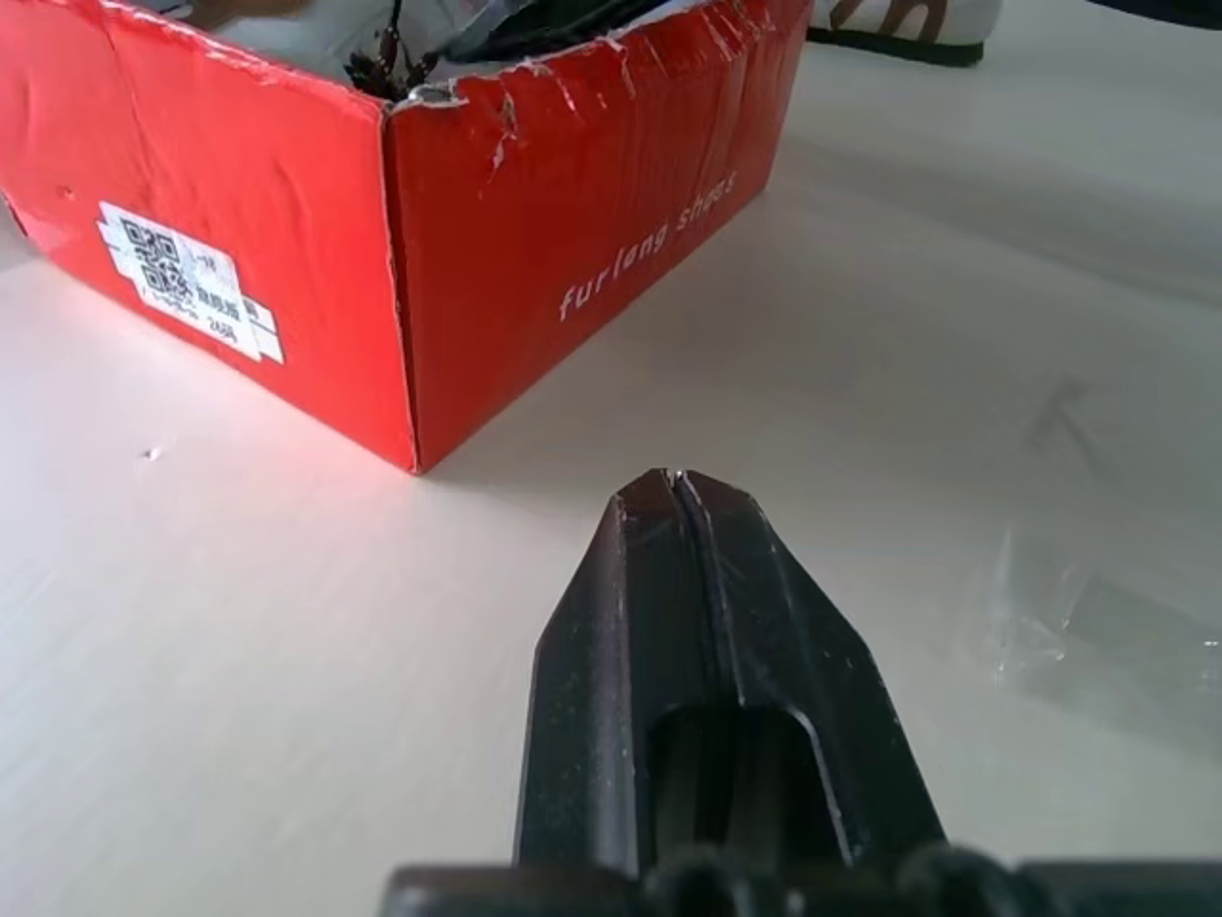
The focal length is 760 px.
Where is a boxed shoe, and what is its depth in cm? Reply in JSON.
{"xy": [396, 249], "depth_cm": 12.5}
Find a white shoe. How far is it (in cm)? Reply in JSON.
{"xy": [923, 29], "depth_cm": 37.7}
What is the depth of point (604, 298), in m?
0.20
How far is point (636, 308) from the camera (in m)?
0.22
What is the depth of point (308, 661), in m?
0.13
